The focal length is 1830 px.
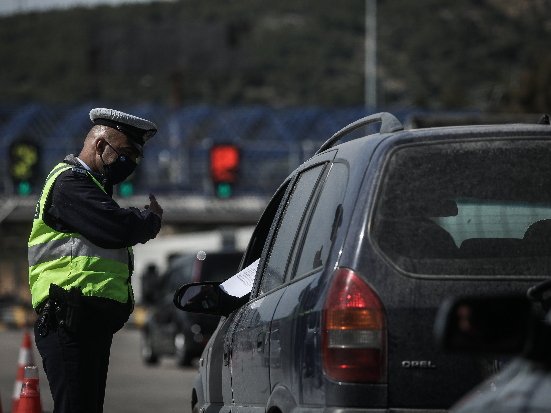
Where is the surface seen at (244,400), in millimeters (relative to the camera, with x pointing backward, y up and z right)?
(-7742, -823, -131)

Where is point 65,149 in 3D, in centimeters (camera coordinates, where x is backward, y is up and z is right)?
(-7868, 246, -903)

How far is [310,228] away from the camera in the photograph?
6957mm

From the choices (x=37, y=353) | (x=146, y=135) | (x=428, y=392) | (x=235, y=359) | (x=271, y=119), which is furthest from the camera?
(x=271, y=119)

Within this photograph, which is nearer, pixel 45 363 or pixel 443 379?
pixel 443 379

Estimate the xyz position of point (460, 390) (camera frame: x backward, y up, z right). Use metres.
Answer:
(-5.70, -0.57, 0.58)

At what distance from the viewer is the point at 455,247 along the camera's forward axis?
5997 millimetres

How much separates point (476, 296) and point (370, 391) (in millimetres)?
523

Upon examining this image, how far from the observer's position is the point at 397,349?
572cm

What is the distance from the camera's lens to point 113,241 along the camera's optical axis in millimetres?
8796

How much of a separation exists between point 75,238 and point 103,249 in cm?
15

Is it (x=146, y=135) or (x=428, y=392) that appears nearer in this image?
(x=428, y=392)

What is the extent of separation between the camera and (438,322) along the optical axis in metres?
4.10

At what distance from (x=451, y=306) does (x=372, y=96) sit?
54304 millimetres

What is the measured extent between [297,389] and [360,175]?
2.50 ft

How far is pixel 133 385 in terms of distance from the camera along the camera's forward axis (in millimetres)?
24638

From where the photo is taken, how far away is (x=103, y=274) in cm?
886

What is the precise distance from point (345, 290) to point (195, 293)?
3553 millimetres

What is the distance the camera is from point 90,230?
28.7 feet

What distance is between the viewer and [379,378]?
569 cm

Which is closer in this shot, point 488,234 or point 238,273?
point 488,234

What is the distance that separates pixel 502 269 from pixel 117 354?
108ft

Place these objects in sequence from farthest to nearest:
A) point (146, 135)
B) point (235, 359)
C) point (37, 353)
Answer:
point (37, 353), point (146, 135), point (235, 359)
